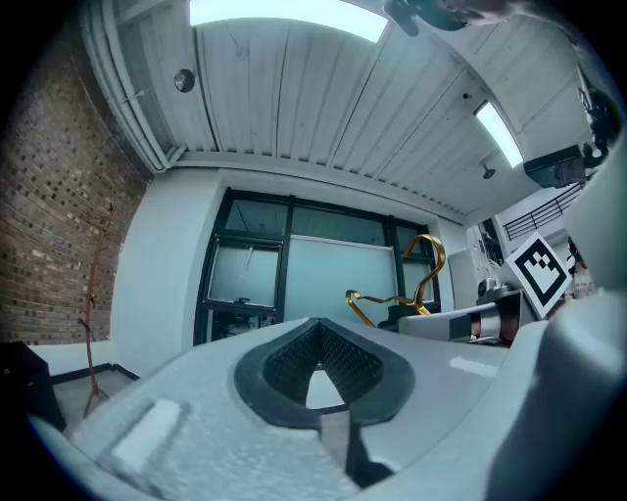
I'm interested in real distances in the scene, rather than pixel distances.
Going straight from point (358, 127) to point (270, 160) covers 1.08 metres.
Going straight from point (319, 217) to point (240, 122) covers 1.54 metres.
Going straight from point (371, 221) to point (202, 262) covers 2.44 metres.
